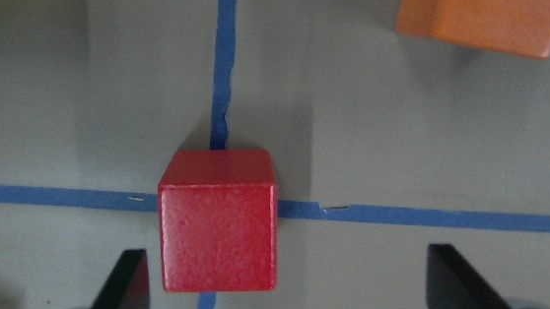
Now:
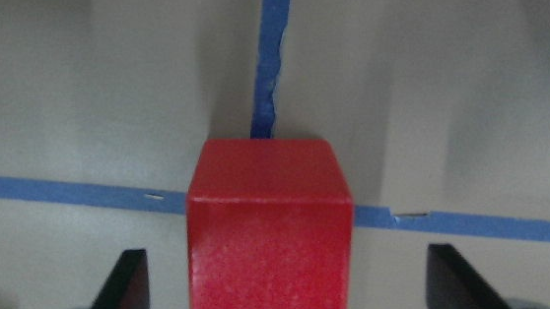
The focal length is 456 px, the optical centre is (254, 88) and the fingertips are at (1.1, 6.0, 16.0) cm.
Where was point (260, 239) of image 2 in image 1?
[211, 214]
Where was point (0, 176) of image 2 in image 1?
[15, 185]
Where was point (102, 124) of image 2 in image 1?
[95, 142]
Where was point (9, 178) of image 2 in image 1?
[22, 187]
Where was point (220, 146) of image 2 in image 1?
[185, 154]
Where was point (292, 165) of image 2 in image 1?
[237, 165]
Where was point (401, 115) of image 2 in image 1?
[322, 130]
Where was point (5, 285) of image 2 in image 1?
[15, 277]
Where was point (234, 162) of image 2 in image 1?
[194, 164]
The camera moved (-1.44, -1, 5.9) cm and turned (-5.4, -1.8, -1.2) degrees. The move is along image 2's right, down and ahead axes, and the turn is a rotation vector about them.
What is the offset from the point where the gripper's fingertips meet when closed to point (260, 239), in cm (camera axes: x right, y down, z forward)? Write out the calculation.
In image 1: (211, 214)
Lens distortion: small
With the camera's turn undone = (211, 214) rotated by (5.4, 1.8, 1.2) degrees = (224, 168)
Parallax in y = 168 − 239 = -71 px
Pixels from centre = 168 − 88 = 80 px
Depth = (focal length × move down − pixels from centre × move ahead) ÷ parallax = (456 × (-1) − 80 × 5.9) ÷ (-71) = (-456 − 472) ÷ (-71) = -928 ÷ (-71) = 13.1 cm
Right of the camera = (x − centre x) × depth ÷ focal length = (260 − 254) × 13.1 ÷ 456 = 0.2 cm
Down from the camera = (y − centre y) × depth ÷ focal length = (239 − 88) × 13.1 ÷ 456 = 4.3 cm
Offset = (right, down, depth) − fingertips = (0.2, 4.3, 13.1) − (1.1, 6.0, 16.0) = (-0.9, -1.7, -2.9) cm
Between the fingers? no
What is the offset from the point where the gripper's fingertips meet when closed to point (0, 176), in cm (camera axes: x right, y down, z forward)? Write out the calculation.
In image 1: (15, 185)
Lens distortion: small
With the camera's turn undone = (15, 185) rotated by (5.4, 1.8, 1.2) degrees = (35, 135)
Parallax in y = 135 − 176 = -41 px
Pixels from centre = 135 − 88 = 47 px
Depth = (focal length × move down − pixels from centre × move ahead) ÷ parallax = (456 × (-1) − 47 × 5.9) ÷ (-41) = (-456 − 277.3) ÷ (-41) = -733.3 ÷ (-41) = 17.9 cm
Right of the camera = (x − centre x) × depth ÷ focal length = (0 − 254) × 17.9 ÷ 456 = -10.0 cm
Down from the camera = (y − centre y) × depth ÷ focal length = (176 − 88) × 17.9 ÷ 456 = 3.5 cm
Offset = (right, down, depth) − fingertips = (-10.0, 3.5, 17.9) − (1.1, 6.0, 16.0) = (-11.1, -2.5, 1.9) cm
Between the fingers? no
